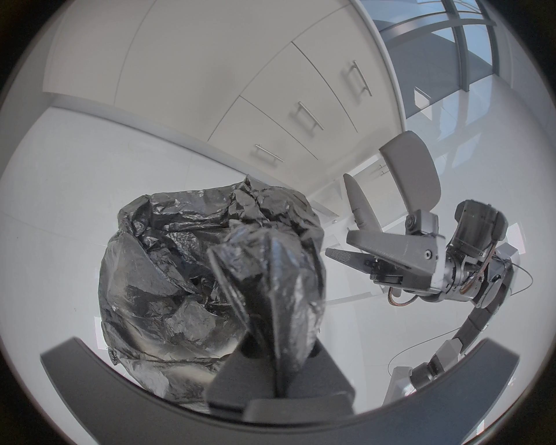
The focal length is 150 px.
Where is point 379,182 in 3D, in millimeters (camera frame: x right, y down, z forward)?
(695, -282, 892)

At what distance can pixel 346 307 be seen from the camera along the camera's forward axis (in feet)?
3.266

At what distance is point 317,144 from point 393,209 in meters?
0.915

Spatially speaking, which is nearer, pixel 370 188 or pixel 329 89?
pixel 329 89

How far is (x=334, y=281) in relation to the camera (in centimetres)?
99.0

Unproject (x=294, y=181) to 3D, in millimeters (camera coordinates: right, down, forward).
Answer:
(88, -229, 807)

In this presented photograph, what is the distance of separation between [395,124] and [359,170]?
30.4 centimetres

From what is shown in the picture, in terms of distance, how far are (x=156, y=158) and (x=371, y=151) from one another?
3.157 feet

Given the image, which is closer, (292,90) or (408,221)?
(408,221)

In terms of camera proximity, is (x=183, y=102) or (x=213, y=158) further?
(x=213, y=158)

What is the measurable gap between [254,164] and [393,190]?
1.090m

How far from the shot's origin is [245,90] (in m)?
0.350

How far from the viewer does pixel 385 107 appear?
42.1 centimetres

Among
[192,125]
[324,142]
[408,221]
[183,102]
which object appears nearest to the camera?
[408,221]

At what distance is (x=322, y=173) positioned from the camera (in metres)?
0.770

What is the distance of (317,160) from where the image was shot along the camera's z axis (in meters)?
0.680

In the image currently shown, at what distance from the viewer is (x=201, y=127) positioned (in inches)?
16.87

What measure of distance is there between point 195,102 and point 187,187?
293 mm

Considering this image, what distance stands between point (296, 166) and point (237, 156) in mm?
280

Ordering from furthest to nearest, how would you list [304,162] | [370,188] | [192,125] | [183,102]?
[370,188], [304,162], [192,125], [183,102]

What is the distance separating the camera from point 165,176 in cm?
43.4

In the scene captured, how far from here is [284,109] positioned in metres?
0.432

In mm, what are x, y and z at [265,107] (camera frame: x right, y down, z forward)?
(-42, -377, 415)
